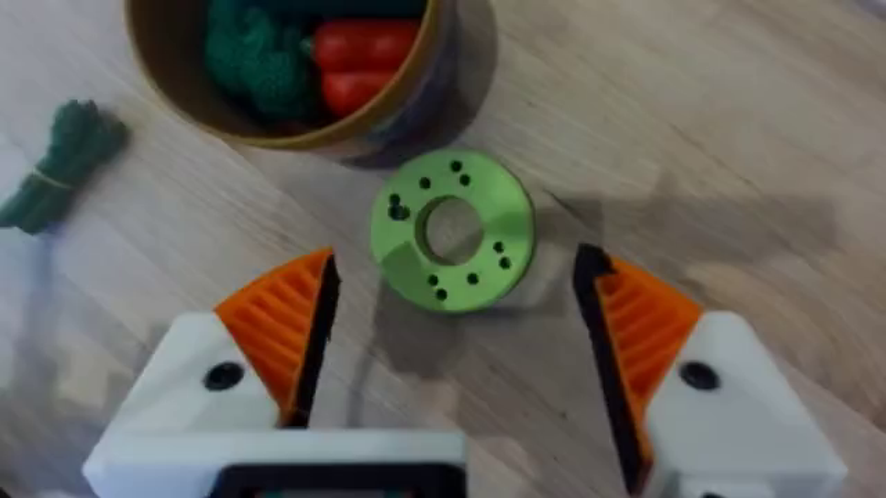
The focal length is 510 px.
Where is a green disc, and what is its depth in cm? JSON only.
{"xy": [445, 174], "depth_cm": 27.1}
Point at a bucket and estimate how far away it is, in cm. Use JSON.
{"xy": [164, 21], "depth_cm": 23.2}
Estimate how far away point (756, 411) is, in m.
0.141
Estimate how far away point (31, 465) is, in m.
0.342
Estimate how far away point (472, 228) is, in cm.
28.3
